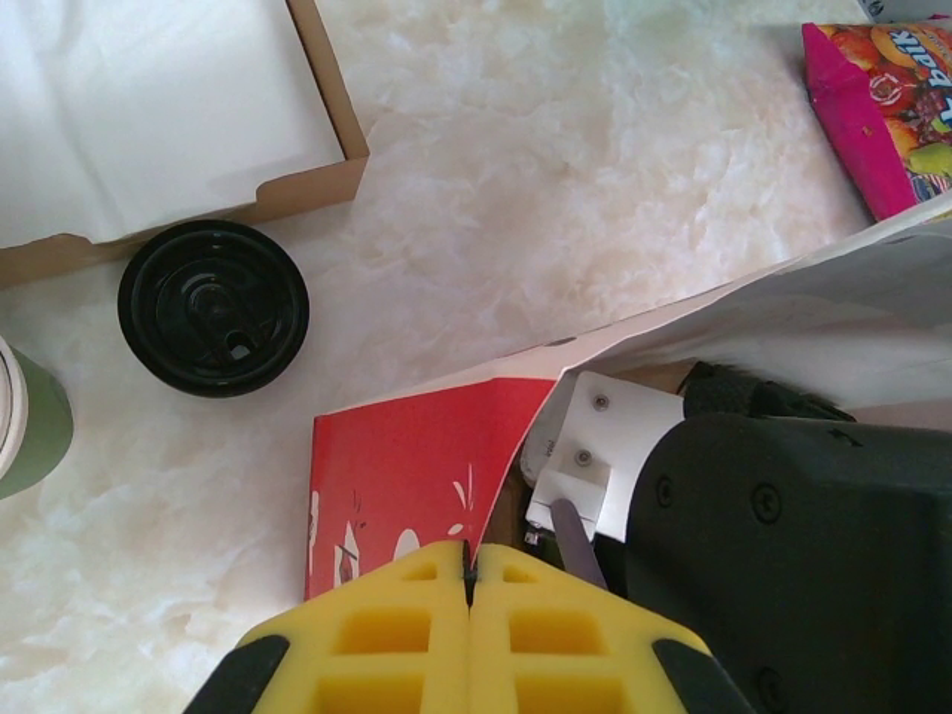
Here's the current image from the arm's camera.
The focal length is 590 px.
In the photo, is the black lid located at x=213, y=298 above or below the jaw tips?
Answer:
In the photo, the black lid located at x=213, y=298 is above the jaw tips.
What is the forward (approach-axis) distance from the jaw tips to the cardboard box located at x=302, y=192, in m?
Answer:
Approximately 0.259m.
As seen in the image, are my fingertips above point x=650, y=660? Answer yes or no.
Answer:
Yes.
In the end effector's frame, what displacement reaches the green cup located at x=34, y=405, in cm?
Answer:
Shift 16.9cm to the left, 4.2cm down and 12.4cm forward.
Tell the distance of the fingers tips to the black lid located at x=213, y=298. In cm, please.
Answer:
Distance is 26.3cm.
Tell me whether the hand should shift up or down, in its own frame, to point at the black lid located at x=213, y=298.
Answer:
It's down in the gripper's frame.
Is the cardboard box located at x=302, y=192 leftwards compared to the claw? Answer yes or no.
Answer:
Yes.
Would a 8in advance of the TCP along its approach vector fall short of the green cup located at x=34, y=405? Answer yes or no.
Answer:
No.
